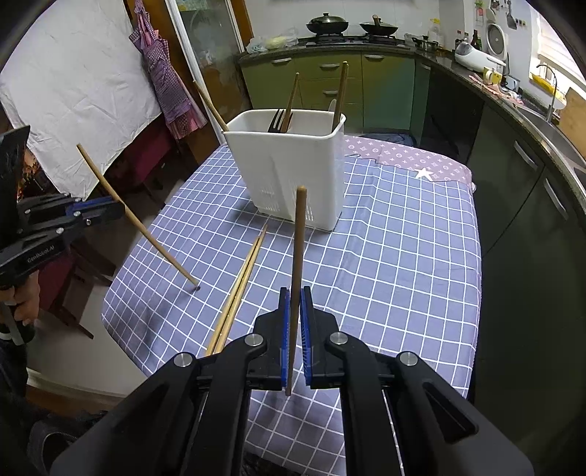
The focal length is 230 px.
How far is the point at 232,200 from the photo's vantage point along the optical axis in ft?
1.334

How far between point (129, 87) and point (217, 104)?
1.857ft

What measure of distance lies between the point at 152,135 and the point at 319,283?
4.720ft

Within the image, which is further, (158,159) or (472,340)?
(158,159)

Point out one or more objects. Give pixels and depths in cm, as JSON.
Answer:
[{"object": "chair", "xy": [147, 161], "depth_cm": 114.4}]

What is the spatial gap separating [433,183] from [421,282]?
0.208m

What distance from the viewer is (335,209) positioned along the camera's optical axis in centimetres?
29.7

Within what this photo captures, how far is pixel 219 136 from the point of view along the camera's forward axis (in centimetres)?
121.6

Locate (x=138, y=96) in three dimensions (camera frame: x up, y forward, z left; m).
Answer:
(0.793, 0.824, 0.833)

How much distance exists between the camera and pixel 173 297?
0.310m

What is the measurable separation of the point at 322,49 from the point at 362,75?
0.342m

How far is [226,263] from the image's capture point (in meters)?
0.329

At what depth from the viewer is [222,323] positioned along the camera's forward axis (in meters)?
0.272

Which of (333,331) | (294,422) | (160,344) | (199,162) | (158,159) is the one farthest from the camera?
(199,162)

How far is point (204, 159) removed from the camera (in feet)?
4.776

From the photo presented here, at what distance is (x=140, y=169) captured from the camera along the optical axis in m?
1.111

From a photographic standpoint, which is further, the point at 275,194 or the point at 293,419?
the point at 275,194

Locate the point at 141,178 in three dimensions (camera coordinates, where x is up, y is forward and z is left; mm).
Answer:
(387, 1136, 923)
